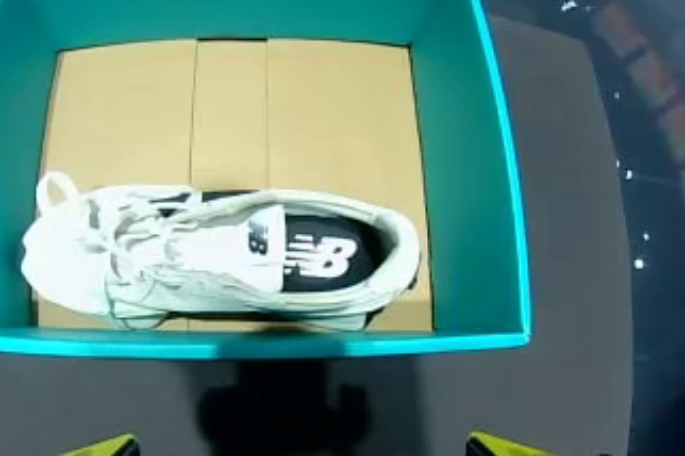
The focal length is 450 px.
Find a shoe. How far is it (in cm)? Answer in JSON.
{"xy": [130, 254], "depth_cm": 26.8}
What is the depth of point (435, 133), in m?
0.37
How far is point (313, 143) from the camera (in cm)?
38.6
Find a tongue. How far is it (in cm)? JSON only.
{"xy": [243, 250], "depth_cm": 27.0}
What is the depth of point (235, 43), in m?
0.38
